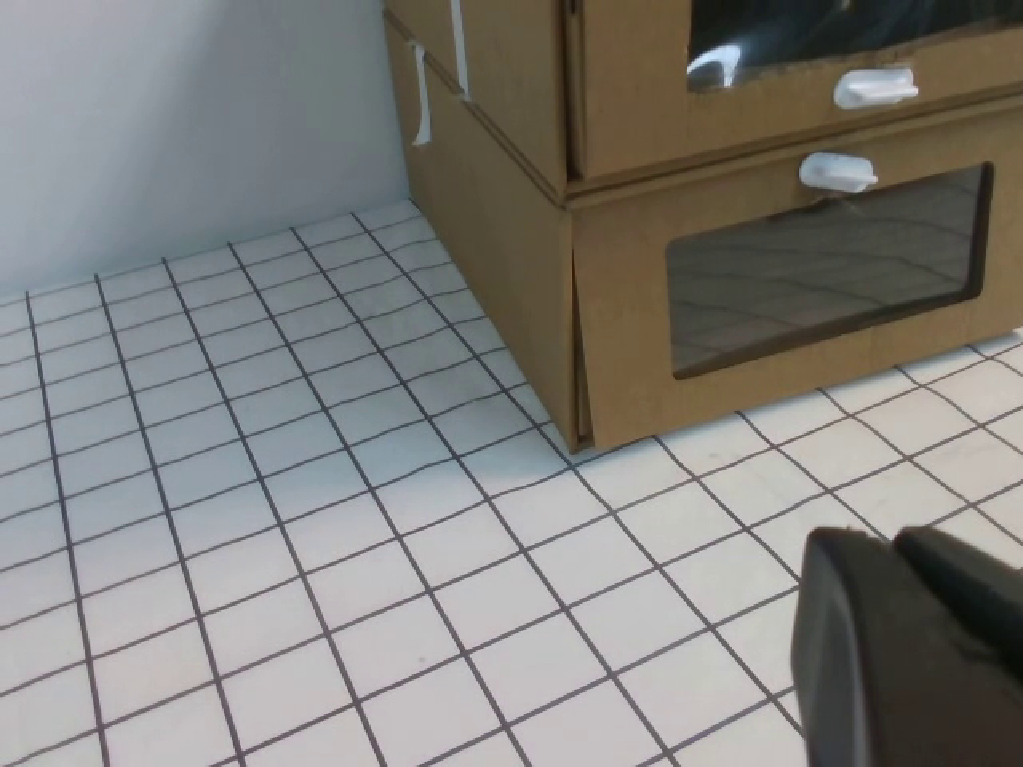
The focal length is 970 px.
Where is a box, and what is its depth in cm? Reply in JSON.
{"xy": [587, 95], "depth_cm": 39.0}
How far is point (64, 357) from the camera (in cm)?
62.6
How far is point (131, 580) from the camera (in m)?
0.46
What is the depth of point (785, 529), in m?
0.45
